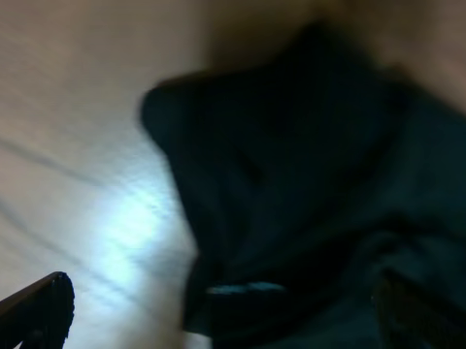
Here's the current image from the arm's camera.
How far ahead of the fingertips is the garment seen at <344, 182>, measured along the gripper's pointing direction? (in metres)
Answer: 0.134 metres along the approach axis.
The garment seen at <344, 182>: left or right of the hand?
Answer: Easy: right.
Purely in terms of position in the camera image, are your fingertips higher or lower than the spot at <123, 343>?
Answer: The fingertips are higher in the camera image.
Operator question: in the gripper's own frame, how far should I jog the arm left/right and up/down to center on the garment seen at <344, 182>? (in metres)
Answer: Move 0.095 metres right and 0.035 metres down.
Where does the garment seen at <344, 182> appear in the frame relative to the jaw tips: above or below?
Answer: The garment seen at <344, 182> appears above the jaw tips in the frame.
